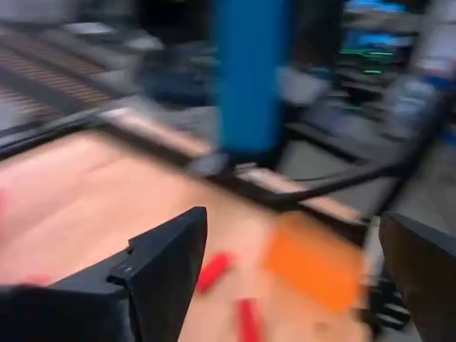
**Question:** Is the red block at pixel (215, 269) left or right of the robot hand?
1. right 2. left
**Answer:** 2.

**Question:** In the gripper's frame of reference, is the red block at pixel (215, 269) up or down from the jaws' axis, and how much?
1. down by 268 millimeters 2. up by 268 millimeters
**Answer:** 1.

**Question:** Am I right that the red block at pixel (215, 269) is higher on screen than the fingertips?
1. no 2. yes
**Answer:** 1.

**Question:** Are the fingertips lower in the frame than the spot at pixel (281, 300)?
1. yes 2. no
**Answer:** 2.

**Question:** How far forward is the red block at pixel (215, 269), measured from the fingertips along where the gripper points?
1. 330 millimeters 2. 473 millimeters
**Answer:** 1.

